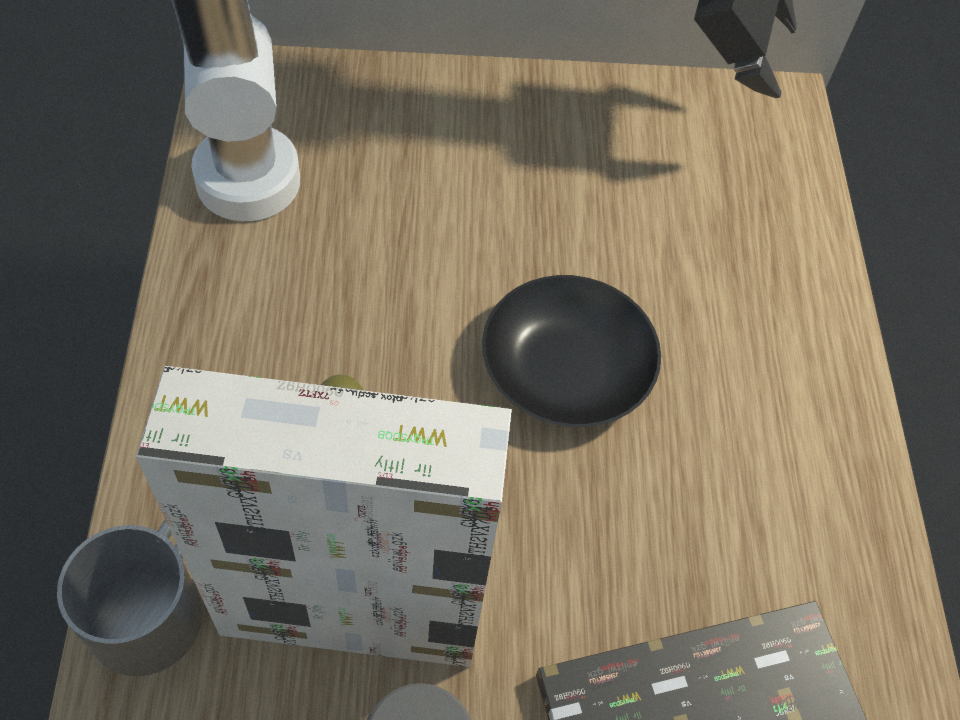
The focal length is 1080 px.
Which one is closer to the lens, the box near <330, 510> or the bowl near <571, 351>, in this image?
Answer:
The box.
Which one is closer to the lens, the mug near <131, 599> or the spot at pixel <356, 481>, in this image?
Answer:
The spot at pixel <356, 481>.
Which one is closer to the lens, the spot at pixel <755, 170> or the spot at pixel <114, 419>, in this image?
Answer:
The spot at pixel <114, 419>.
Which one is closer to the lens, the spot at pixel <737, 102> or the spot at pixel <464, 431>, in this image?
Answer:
The spot at pixel <464, 431>.
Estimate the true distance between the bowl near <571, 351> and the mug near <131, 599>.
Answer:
41.2 centimeters.
